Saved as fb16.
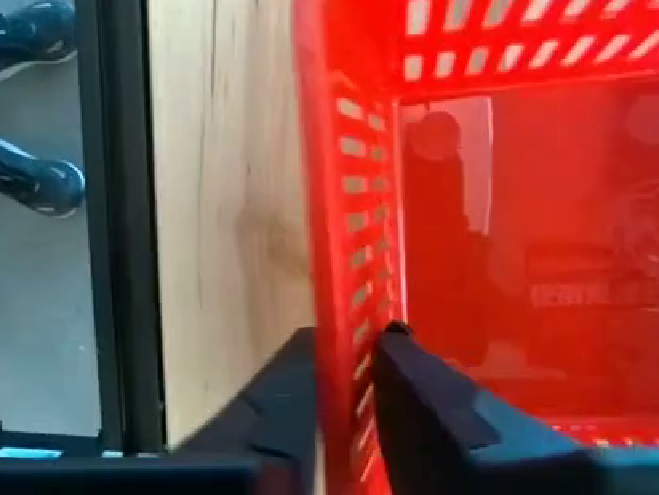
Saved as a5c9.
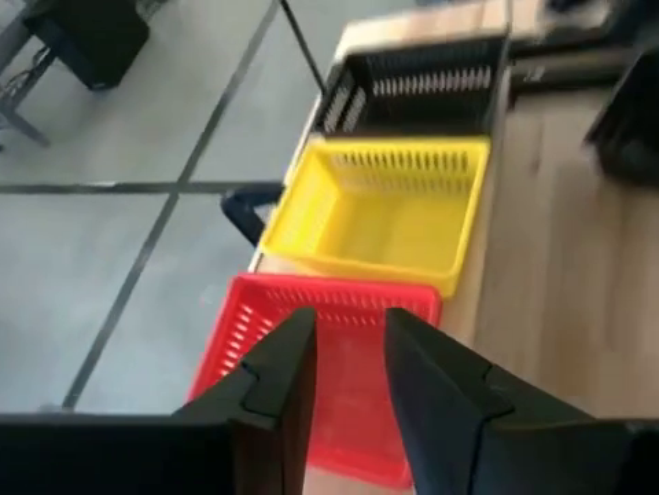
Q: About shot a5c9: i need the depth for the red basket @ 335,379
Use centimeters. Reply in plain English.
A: The depth is 35.5 centimeters.
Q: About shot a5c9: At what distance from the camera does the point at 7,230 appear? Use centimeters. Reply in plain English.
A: It's 226.3 centimeters away.
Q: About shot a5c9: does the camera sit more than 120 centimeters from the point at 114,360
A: yep
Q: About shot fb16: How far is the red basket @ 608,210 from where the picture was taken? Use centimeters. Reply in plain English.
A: Depth: 13.2 centimeters.
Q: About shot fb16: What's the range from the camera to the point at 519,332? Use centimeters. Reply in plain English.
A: Approximately 13.7 centimeters.
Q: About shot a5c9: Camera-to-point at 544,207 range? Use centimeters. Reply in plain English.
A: The depth is 38.3 centimeters.
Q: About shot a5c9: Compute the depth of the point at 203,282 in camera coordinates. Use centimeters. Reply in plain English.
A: Looks like 155.1 centimeters.
